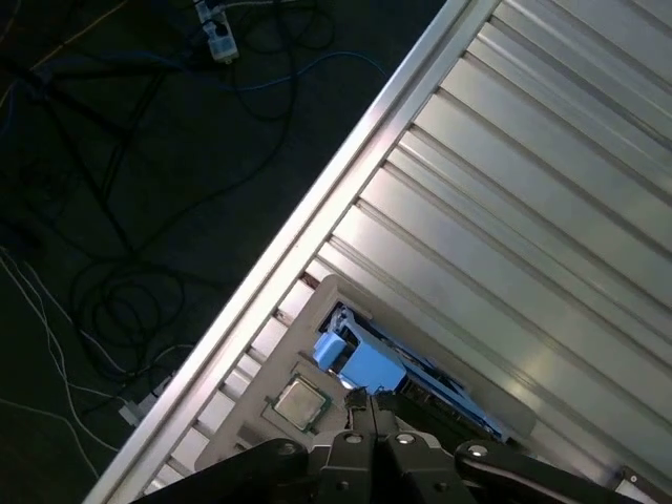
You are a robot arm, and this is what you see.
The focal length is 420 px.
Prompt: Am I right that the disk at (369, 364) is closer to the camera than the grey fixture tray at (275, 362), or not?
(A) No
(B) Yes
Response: (B) Yes

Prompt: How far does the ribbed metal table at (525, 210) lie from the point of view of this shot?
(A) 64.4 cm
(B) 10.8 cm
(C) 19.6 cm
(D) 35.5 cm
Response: (D) 35.5 cm

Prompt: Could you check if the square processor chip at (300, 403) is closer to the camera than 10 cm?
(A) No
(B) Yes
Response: (A) No

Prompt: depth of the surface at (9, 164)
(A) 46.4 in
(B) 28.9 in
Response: (A) 46.4 in

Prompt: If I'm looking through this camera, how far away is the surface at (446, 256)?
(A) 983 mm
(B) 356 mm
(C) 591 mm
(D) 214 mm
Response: (B) 356 mm

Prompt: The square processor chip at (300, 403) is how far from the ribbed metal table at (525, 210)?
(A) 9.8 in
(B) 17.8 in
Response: (A) 9.8 in

